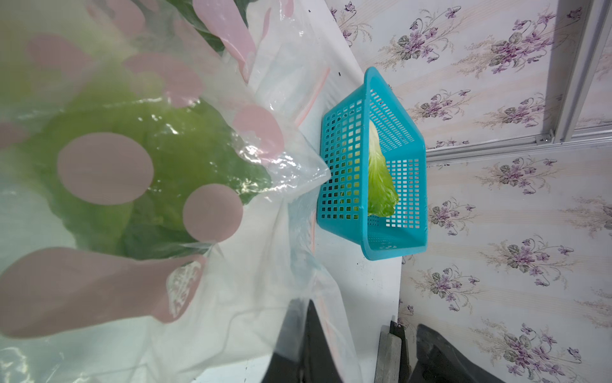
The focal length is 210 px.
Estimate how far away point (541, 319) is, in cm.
53.0
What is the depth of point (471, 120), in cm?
65.2
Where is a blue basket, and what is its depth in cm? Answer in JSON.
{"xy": [377, 102], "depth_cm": 38.4}
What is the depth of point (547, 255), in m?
0.562
